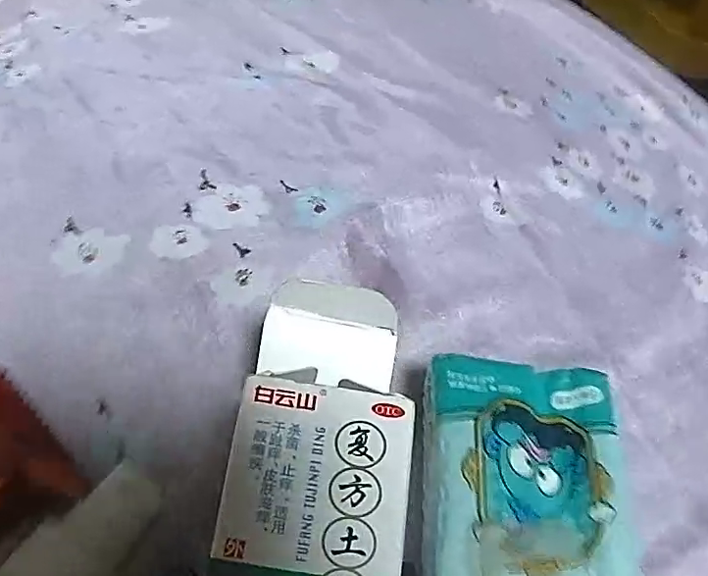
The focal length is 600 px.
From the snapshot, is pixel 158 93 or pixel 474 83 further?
pixel 474 83

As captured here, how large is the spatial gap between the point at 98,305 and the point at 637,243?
0.657 ft

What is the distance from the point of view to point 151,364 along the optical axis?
6.35 inches

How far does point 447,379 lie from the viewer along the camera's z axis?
15.1 cm

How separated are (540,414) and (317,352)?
59 mm

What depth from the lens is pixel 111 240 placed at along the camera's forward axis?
19.0cm

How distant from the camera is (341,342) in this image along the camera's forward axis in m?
0.150

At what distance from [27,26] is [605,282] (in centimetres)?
32.3

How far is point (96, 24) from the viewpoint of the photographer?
0.962 ft

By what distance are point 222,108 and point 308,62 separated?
2.25 inches

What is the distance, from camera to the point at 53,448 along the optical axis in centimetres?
12.8

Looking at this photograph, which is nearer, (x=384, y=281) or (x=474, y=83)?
(x=384, y=281)

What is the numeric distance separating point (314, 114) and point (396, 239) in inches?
3.05

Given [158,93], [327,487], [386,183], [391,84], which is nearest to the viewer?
[327,487]

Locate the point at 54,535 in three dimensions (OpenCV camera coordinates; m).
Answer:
(-0.064, 0.050, 0.109)

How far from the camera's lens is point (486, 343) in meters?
0.181

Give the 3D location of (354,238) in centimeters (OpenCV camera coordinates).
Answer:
(0.0, -1.6, 20.2)

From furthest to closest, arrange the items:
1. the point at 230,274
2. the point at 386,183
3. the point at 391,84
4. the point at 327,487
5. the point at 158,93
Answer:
the point at 391,84
the point at 158,93
the point at 386,183
the point at 230,274
the point at 327,487

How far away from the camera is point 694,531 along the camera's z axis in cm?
15.1

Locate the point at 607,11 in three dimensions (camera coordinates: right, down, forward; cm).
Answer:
(89.9, -102.3, 186.0)

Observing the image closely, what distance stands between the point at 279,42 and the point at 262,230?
0.453ft

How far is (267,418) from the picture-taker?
0.369 feet

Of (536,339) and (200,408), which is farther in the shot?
(536,339)
